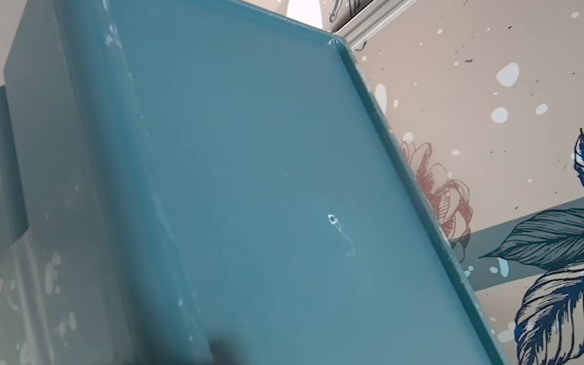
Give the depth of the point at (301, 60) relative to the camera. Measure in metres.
Estimated at 0.202 metres.
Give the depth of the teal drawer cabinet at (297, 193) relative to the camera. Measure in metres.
Estimated at 0.153 metres.
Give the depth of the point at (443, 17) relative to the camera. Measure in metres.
Estimated at 0.782 metres.
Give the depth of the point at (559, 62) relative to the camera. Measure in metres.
Estimated at 0.701 metres.
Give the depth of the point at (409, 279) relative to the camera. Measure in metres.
Estimated at 0.194 metres.
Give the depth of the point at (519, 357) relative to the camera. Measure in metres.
Estimated at 0.747 metres.
